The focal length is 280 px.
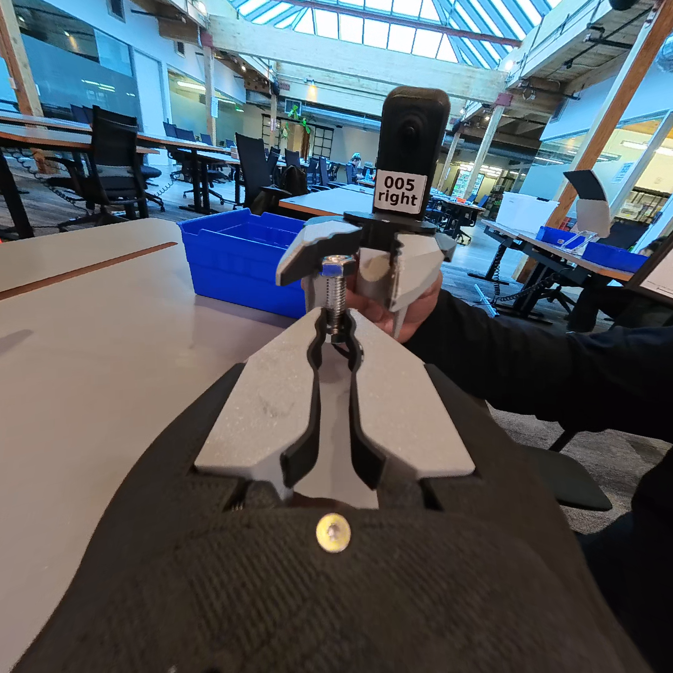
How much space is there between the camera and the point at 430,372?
0.092 metres

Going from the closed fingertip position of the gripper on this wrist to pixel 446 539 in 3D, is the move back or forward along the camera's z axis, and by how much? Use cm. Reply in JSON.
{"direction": "back", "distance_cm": 10.4}

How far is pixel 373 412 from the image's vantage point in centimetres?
7.8

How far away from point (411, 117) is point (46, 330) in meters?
0.402

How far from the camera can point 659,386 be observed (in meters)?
0.293

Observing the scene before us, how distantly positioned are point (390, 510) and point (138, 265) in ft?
1.860

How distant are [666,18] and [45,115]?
7800 millimetres

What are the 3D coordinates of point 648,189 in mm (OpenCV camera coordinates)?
(4543, -2148, 4114)

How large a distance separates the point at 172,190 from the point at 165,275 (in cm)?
573.4

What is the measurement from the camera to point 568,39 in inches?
153.38

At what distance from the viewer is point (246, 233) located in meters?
0.550

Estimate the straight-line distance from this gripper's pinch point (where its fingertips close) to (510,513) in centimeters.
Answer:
11.4

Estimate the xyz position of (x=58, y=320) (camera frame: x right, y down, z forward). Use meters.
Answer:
(-0.312, -0.017, 0.316)

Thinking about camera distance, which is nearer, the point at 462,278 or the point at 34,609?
the point at 34,609

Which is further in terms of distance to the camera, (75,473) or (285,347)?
(75,473)

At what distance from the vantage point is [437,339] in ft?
1.054

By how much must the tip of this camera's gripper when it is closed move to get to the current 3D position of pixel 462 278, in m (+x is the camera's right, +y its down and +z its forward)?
(1.662, -0.753, 3.560)

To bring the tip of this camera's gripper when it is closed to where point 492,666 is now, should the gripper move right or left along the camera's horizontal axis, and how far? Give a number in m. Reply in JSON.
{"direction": "right", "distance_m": 0.021}

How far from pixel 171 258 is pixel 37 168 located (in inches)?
237.02

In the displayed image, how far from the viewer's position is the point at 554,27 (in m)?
4.219

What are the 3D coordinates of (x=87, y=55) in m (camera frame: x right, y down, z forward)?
(-4.290, -4.826, 4.857)

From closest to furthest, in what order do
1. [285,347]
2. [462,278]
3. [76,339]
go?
[285,347] < [76,339] < [462,278]

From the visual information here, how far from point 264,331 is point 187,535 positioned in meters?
0.338

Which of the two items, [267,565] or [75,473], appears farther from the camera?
[75,473]

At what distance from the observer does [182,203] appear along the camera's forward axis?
4.333m

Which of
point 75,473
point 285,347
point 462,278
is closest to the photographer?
point 285,347

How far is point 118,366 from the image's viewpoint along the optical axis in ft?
0.906
